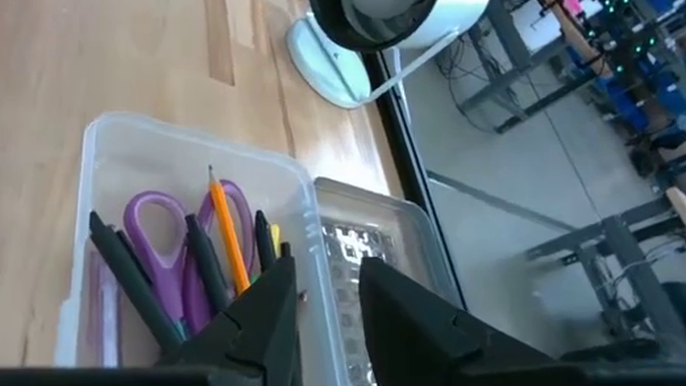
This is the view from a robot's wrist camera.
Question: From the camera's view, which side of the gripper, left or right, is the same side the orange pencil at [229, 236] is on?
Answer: left

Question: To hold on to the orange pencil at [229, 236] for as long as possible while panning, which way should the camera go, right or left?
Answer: left

